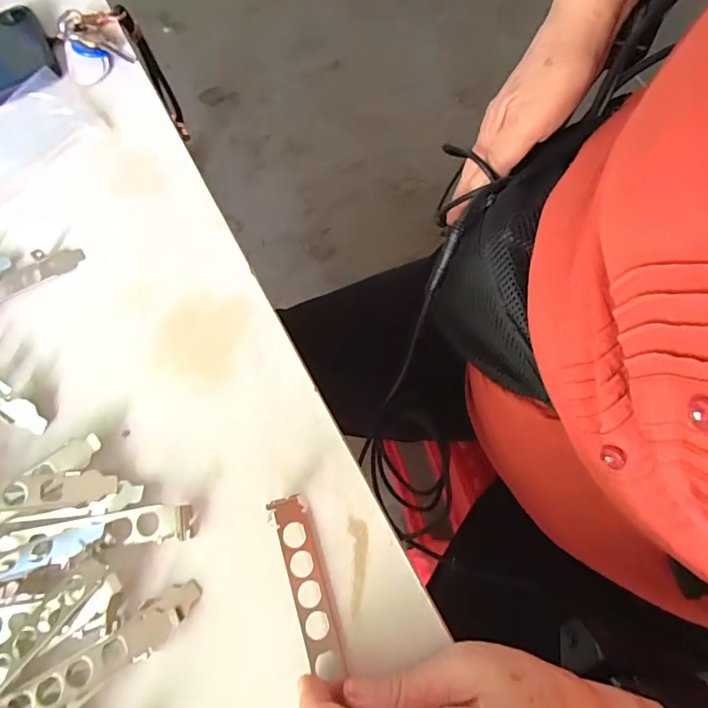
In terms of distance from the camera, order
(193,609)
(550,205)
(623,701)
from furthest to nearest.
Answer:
(550,205)
(193,609)
(623,701)

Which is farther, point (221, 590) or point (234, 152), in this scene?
point (234, 152)

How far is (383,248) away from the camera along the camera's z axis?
1120 mm

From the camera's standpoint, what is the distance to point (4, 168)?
0.340 meters

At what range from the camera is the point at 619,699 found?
224 millimetres

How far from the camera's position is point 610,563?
13.64 inches

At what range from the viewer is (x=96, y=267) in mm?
323

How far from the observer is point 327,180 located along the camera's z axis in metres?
1.173

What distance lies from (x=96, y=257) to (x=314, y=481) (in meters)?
0.211

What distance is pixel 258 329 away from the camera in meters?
0.309

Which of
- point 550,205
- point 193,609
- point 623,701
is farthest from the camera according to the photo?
point 550,205

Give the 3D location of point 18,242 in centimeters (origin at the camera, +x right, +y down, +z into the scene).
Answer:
(-23.0, -7.6, 32.5)

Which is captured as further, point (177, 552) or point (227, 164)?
point (227, 164)

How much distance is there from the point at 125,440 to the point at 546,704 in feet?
0.833

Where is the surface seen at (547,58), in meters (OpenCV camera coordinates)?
(0.126, -0.193, 0.316)

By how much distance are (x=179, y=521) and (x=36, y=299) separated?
0.580 feet

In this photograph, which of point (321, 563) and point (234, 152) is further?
point (234, 152)

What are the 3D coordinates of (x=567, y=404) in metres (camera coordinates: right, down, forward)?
(0.123, 0.029, 0.280)

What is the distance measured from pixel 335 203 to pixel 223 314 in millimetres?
896

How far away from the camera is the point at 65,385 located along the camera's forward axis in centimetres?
30.0

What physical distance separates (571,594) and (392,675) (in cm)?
27.0

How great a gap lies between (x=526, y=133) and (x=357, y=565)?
300 mm

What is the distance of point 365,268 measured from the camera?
43.86 inches
